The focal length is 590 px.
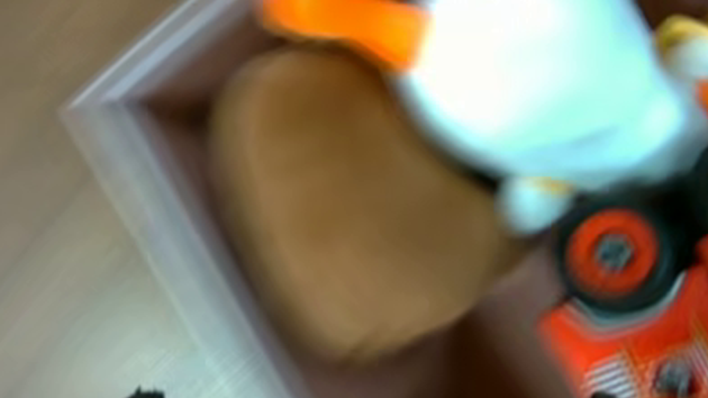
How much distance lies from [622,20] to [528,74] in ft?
0.11

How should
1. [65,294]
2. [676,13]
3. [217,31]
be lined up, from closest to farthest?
[217,31] < [676,13] < [65,294]

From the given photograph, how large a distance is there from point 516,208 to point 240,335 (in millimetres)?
94

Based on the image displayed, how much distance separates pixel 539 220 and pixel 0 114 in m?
0.27

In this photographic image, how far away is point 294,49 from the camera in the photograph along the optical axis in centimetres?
17.4

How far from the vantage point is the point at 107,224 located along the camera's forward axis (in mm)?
282

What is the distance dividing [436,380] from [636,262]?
0.10 meters

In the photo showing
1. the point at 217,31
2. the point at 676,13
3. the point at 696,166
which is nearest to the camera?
the point at 696,166

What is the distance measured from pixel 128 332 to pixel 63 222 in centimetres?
6.3

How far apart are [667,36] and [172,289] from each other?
0.22 meters

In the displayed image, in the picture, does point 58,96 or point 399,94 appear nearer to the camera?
point 399,94

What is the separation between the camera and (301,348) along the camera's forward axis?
0.583 ft

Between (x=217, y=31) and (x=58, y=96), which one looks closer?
(x=217, y=31)

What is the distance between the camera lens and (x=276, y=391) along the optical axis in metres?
0.17

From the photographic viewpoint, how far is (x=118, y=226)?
0.921 feet

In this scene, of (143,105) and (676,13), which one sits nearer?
(143,105)

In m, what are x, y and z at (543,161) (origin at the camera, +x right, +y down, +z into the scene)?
(0.057, -0.011, 0.173)

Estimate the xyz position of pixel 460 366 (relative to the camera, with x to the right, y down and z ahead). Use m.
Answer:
(0.042, 0.067, 0.230)

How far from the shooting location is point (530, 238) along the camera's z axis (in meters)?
0.19

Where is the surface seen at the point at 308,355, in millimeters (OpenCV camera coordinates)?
(-14, 48, 180)

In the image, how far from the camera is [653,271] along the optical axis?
0.15 meters

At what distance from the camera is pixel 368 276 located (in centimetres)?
16.7

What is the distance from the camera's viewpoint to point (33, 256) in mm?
295
